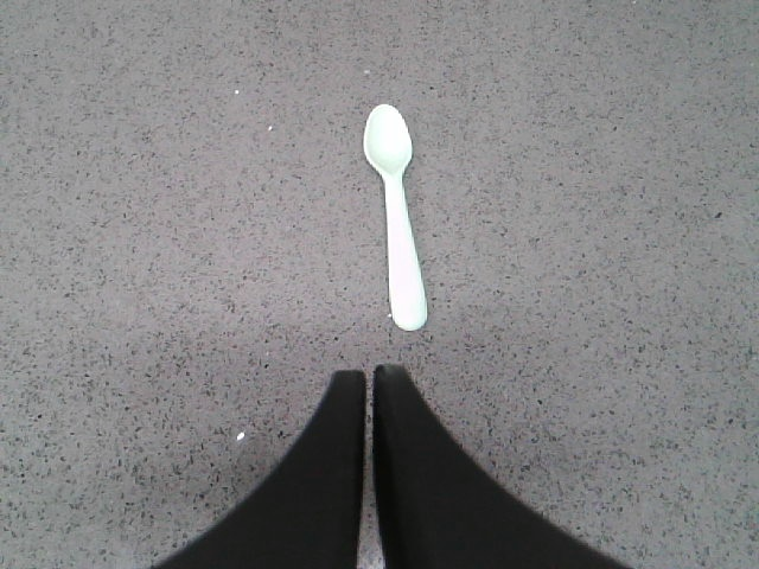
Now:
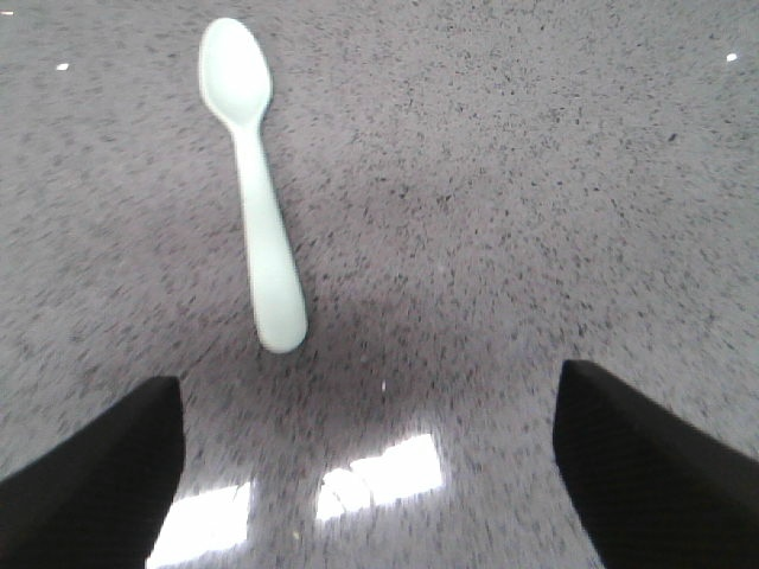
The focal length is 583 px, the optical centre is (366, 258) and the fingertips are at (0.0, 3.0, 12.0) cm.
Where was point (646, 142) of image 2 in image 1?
[697, 216]
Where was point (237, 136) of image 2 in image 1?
[387, 182]
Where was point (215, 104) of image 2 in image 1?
[373, 160]
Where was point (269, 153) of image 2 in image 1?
[407, 196]
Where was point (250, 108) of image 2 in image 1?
[397, 163]
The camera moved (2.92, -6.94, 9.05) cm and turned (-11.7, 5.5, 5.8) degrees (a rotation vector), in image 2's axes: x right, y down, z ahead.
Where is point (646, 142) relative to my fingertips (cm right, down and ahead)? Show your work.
In image 1: (697, 216)
Lens distortion: small
With the camera's turn undone = (697, 216) rotated by (11.7, -5.5, -5.8) degrees = (627, 67)
Parallax in y = 67 - 142 = -75 px
Pixels from centre = 67 - 258 = -191 px
Depth = (focal length * move down - pixels from centre * move ahead) / parallax = (583 * (-6.94) - (-191) * 9.05) / (-75) = (-4046.02 - (-1728.55)) / (-75) = -2317.47 / (-75) = 30.9 cm
Right of the camera = (x - centre x) * depth / focal length = (646 - 366) * 30.9 / 583 = 14.8 cm
Down from the camera = (y - centre y) * depth / focal length = (142 - 258) * 30.9 / 583 = -6.1 cm
From the fingertips = (right, down, depth) - fingertips = (14.8, -6.1, 30.9) - (0.0, 3.0, 12.0) = (14.8, -9.1, 18.9) cm
If I closed now, would that point be between the fingertips? no
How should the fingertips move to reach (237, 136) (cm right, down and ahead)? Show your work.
In image 1: (387, 182)
Lens distortion: small
With the camera's turn undone = (387, 182) rotated by (11.7, -5.5, -5.8) degrees = (316, 57)
Parallax in x = 316 - 237 = 79 px
Pixels from centre = 316 - 366 = -50 px
Depth = (focal length * move right - pixels from centre * move ahead) / parallax = (583 * 2.92 - (-50) * 9.05) / 79 = (1702.36 - (-452.5)) / 79 = 2154.86 / 79 = 27.3 cm
Right of the camera = (x - centre x) * depth / focal length = (237 - 366) * 27.3 / 583 = -6.0 cm
Down from the camera = (y - centre y) * depth / focal length = (136 - 258) * 27.3 / 583 = -5.7 cm
From the fingertips = (right, down, depth) - fingertips = (-6.0, -5.7, 27.3) - (0.0, 3.0, 12.0) = (-6.0, -8.7, 15.3) cm
If I closed now, would that point be between the fingertips? no
